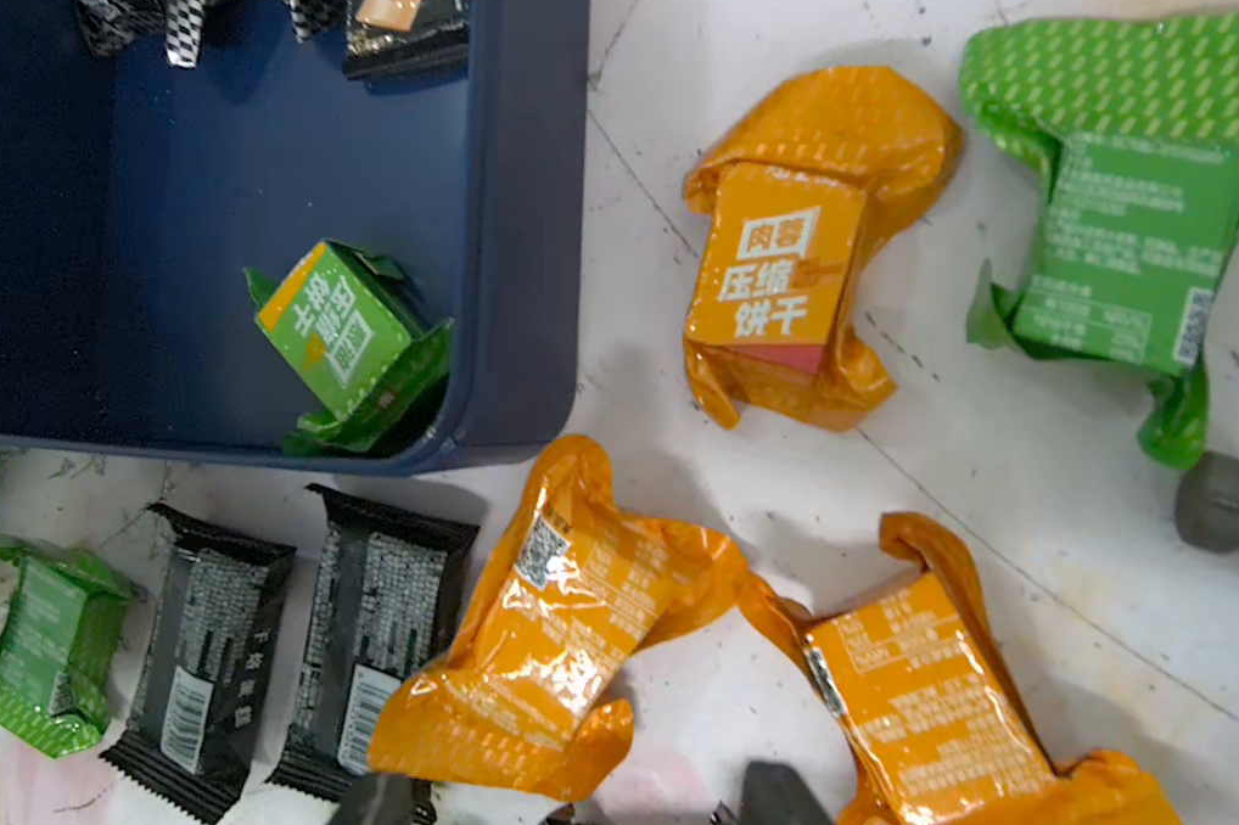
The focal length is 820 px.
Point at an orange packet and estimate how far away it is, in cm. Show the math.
Pixel: (595, 583)
Opposite edges: (464, 781), (653, 518)
Apparent size = sqrt((653 - 464)**2 + (781 - 518)**2) = 324 px
Physical size ~ 7.8 cm
Depth = focal length * physical size / apparent size = 820 * 7.8 / 324 = 19.7 cm
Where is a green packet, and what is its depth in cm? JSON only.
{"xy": [1164, 122], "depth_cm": 16.8}
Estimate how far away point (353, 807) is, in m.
0.085
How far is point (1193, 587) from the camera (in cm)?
16.5
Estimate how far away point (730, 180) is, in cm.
19.1
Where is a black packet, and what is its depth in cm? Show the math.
Pixel: (393, 562)
Opposite edges: (328, 798), (393, 506)
Apparent size = sqrt((393 - 328)**2 + (798 - 506)**2) = 299 px
Physical size ~ 8.1 cm
Depth = focal length * physical size / apparent size = 820 * 8.1 / 299 = 22.2 cm
